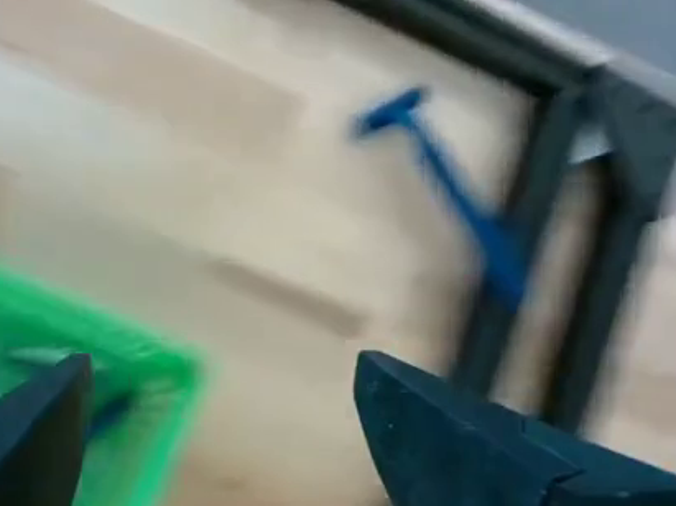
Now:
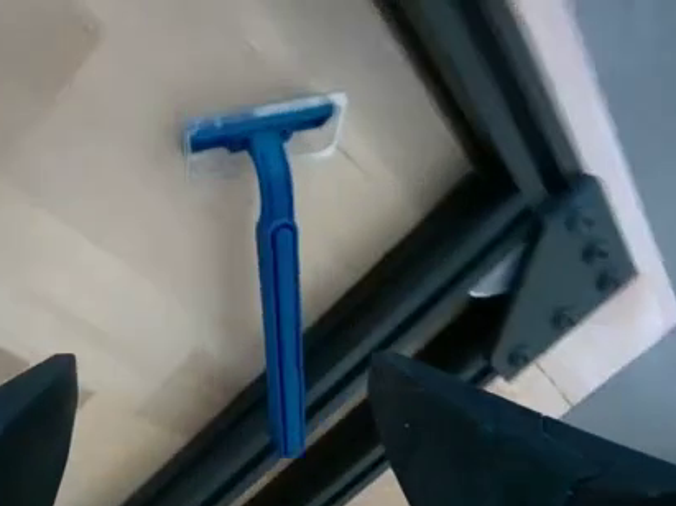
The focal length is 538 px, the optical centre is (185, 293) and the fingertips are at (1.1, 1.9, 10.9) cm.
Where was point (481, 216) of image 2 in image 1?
[550, 113]
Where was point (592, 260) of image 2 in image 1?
[645, 111]
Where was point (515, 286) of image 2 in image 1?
[618, 143]
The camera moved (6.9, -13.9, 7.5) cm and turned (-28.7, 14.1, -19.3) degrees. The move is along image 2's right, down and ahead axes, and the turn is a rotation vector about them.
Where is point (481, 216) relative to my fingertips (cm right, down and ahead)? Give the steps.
Same point in image 1: (550, 113)
Lens distortion: small
Without the rotation = (550, 113) rotated by (28.7, -14.1, 19.3) degrees = (536, -64)
Disparity in y = -64 - 216 = -280 px
Pixels from centre = -64 - 293 = -357 px
Depth = (focal length * move down - pixels from centre * move ahead) / disparity = (538 * (-13.9) - (-357) * 7.5) / (-280) = (-7478.2 - (-2677.5)) / (-280) = -4800.7 / (-280) = 17.1 cm
Right of the camera = (x - centre x) * depth / focal length = (481 - 185) * 17.1 / 538 = 9.4 cm
Down from the camera = (y - centre y) * depth / focal length = (216 - 293) * 17.1 / 538 = -2.4 cm
From the fingertips = (right, down, depth) - fingertips = (9.4, -2.4, 17.1) - (1.1, 1.9, 10.9) = (8.3, -4.3, 6.2) cm
If I closed now, would that point be between the fingertips? no
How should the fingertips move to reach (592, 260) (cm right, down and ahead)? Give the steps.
Same point in image 1: (645, 111)
Lens distortion: small
Without the rotation = (645, 111) rotated by (28.7, -14.1, 19.3) degrees = (607, -22)
Disparity in y = -22 - 260 = -282 px
Pixels from centre = -22 - 293 = -315 px
Depth = (focal length * move down - pixels from centre * move ahead) / disparity = (538 * (-13.9) - (-315) * 7.5) / (-282) = (-7478.2 - (-2362.5)) / (-282) = -5115.7 / (-282) = 18.1 cm
Right of the camera: about 13.9 cm
Down from the camera: about -1.1 cm
From the fingertips = (right, down, depth) - fingertips = (13.9, -1.1, 18.1) - (1.1, 1.9, 10.9) = (12.8, -3.0, 7.2) cm
If I closed now, would that point be between the fingertips? no
